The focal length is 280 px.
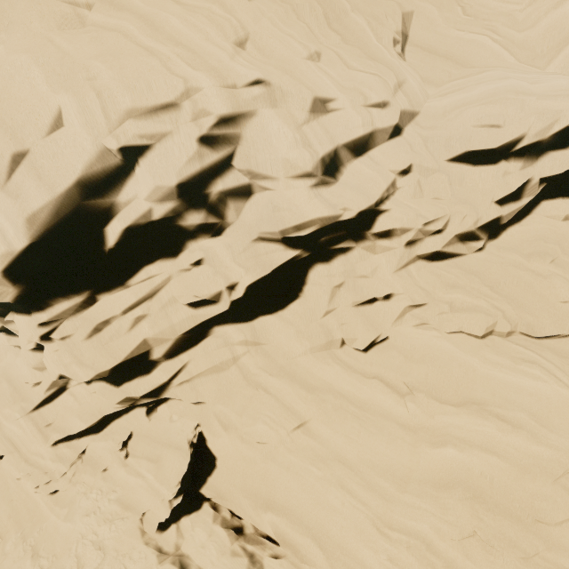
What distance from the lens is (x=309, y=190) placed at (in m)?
8.90

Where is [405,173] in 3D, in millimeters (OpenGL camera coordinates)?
(4299, 3921, -10078)

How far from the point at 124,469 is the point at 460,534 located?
1250 centimetres

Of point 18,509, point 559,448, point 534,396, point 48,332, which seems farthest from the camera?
point 18,509

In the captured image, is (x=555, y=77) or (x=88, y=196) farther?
(x=555, y=77)

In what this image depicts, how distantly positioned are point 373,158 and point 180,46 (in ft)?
21.6

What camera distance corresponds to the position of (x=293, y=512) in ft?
31.3

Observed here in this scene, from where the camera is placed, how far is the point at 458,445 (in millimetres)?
9125

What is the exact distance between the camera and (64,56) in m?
7.22

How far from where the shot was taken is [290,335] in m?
11.4

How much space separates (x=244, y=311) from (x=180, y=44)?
8449 millimetres

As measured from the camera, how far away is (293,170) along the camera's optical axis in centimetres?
852

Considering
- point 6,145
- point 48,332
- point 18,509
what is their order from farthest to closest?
point 18,509 > point 48,332 > point 6,145

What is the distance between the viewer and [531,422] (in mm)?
8719

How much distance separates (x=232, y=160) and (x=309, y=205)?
8.67 feet

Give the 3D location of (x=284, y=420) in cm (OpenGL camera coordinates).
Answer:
(-2, -510, -1070)

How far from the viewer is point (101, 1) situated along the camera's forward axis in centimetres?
807

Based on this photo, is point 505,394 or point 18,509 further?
point 18,509

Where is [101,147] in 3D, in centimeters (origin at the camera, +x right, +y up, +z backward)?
(-491, 369, -764)

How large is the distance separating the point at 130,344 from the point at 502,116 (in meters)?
14.5

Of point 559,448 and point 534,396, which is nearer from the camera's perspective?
point 559,448

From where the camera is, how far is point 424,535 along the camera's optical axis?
27.8ft

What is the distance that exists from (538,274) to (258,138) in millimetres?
10984
